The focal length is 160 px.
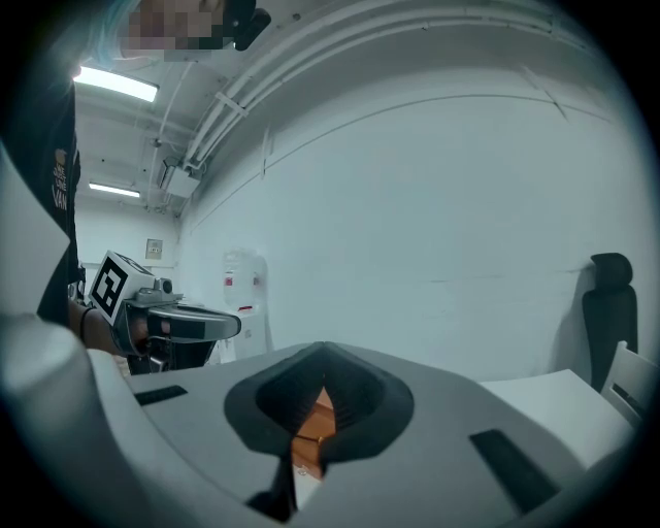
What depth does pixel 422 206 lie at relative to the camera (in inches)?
25.32

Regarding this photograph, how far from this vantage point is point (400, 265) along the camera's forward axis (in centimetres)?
68.5

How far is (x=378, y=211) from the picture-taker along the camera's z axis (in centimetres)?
74.8

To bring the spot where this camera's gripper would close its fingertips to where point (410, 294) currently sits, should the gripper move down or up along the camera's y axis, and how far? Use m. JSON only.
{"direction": "down", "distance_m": 0.086}

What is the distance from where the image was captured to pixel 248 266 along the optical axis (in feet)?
3.557

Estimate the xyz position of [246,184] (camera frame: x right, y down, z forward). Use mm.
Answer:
(-860, -845, 1432)

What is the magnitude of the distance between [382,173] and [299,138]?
85.0cm

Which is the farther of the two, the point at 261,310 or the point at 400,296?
the point at 261,310

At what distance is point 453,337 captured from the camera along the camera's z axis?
540mm

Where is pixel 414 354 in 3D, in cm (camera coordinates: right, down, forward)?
(40.3, 42.6, 61.8)

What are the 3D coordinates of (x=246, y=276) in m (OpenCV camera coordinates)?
(-0.601, 0.096, 1.071)

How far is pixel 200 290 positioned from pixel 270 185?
1.994 metres

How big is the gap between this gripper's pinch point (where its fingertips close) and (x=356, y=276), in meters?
0.702

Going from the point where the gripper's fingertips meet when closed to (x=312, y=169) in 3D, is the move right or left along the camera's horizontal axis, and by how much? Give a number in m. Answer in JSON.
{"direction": "left", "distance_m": 0.100}

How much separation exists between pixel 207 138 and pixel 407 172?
2.276 meters

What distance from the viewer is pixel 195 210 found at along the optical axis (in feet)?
8.264

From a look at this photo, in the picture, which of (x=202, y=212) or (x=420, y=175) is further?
(x=202, y=212)

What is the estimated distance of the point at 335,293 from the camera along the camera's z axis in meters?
0.844

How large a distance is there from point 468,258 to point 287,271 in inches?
40.11

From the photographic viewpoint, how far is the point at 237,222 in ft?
4.740

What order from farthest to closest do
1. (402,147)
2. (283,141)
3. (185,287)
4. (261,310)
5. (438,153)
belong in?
(185,287), (283,141), (261,310), (402,147), (438,153)

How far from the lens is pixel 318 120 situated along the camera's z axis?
102.4cm

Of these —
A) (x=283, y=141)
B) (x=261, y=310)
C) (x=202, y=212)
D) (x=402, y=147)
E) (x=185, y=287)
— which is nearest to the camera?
(x=402, y=147)

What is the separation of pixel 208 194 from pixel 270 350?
2.636 metres

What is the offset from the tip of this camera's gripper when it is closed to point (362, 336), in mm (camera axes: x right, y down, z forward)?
(183, 324, 644)

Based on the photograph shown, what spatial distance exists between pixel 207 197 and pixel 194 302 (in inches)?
68.40

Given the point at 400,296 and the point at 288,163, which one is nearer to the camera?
the point at 400,296
